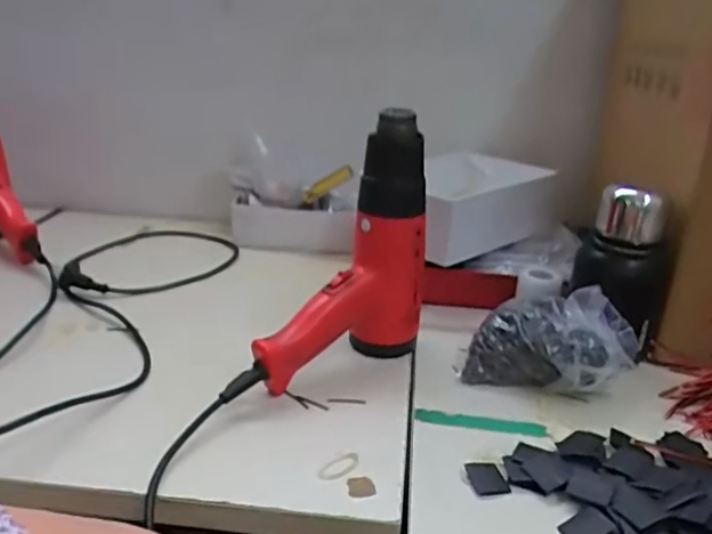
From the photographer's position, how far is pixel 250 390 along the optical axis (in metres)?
0.582

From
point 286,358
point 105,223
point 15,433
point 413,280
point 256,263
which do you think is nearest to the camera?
point 15,433

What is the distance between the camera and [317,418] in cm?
56.6

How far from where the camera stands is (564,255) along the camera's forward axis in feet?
2.595

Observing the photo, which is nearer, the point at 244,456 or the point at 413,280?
the point at 244,456

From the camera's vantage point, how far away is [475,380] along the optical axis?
24.81 inches

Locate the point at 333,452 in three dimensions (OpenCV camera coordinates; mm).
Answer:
(-18, 147, 518)

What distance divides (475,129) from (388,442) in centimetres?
99.3

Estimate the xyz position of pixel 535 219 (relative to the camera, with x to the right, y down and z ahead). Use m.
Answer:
(0.237, -0.062, 0.862)

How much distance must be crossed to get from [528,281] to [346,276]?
0.236 meters

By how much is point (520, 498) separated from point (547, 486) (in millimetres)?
23

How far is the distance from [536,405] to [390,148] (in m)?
0.268

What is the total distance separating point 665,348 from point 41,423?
58.2cm

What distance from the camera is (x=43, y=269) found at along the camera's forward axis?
0.814 m

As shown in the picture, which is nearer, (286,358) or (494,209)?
(286,358)

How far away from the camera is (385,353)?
0.653 metres

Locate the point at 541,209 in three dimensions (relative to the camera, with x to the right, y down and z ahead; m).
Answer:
(0.243, -0.076, 0.858)

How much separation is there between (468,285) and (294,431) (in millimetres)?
301

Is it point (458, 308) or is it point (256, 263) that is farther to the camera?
point (256, 263)

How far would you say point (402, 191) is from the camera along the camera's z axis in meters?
0.594

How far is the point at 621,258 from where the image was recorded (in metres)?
0.636

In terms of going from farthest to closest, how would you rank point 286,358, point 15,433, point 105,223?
point 105,223, point 286,358, point 15,433

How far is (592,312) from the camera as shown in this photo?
614 mm
